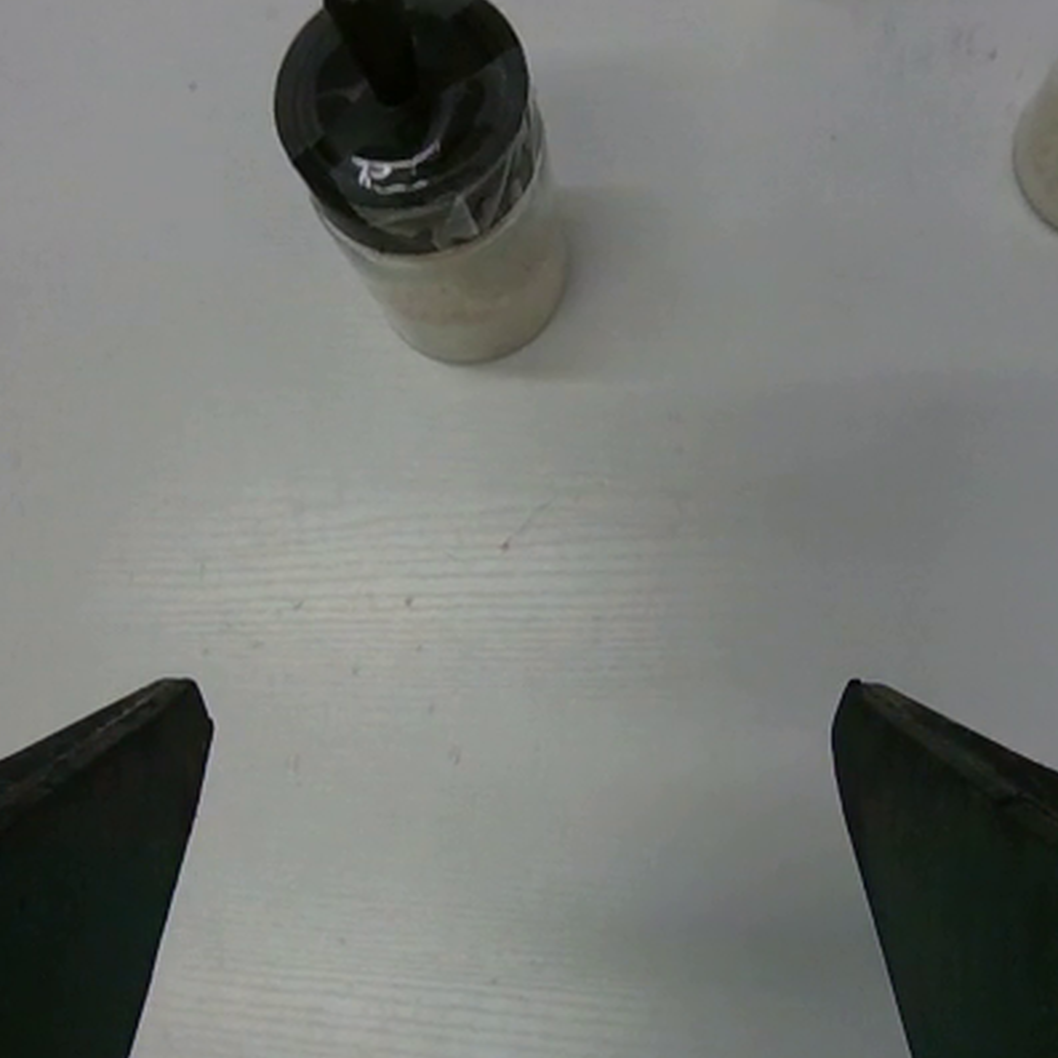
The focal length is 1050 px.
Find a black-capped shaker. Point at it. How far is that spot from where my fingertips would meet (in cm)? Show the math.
Where the fingertips would meet: at (513, 703), depth ≈ 14.9 cm
Black-capped shaker: at (414, 147), depth ≈ 23.9 cm
Forward = object depth − fingertip depth = 23.9 − 14.9 = 9.0 cm
Right of the fingertips ≈ -2.3 cm
Down from the fingertips ≈ -11.4 cm
Total distance = √(forward² + right² + down²) = √(9.0² + (-2.3)² + (-11.4)²) = 14.7 cm
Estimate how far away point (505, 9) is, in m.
0.36
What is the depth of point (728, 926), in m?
0.31
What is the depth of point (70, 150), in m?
0.37
